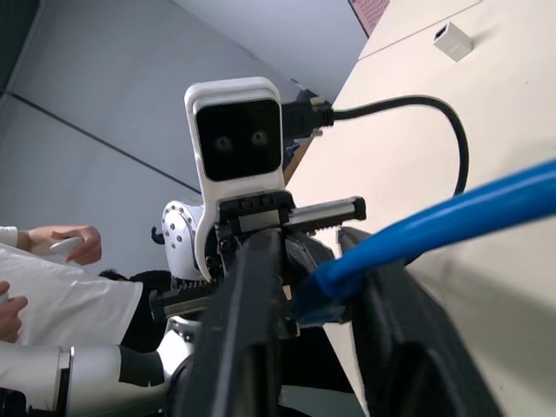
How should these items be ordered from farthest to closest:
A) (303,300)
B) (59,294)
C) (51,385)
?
(59,294) → (51,385) → (303,300)

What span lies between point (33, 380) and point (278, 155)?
245 millimetres

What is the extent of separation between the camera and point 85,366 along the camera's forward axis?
0.264m

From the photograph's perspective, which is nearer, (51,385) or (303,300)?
(303,300)

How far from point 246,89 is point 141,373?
24.5cm

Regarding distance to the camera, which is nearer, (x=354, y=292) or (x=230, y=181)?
(x=354, y=292)

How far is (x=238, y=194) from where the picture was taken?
0.172 metres

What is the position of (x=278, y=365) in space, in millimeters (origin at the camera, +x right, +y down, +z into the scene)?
(1, 29, 63)

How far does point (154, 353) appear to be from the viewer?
11.94 inches

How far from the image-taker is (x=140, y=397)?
268 mm

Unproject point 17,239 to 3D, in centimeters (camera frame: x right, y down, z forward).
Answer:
(-67.9, 7.9, 89.0)

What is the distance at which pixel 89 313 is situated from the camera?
84.9 cm

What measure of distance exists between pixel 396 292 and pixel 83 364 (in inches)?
11.18

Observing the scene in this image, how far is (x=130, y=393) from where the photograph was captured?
26.5 cm

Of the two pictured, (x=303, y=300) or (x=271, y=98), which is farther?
(x=271, y=98)

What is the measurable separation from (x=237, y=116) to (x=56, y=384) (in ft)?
0.801

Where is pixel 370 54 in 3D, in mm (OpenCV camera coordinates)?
(175, -285, 624)

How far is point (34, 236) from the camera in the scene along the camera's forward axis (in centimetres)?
89.9

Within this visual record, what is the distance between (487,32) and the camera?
334 millimetres

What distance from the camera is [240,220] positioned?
159 mm

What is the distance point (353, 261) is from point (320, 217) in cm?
10.7

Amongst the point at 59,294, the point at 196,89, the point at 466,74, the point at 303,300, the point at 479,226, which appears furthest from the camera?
the point at 59,294

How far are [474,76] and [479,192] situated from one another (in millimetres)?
341
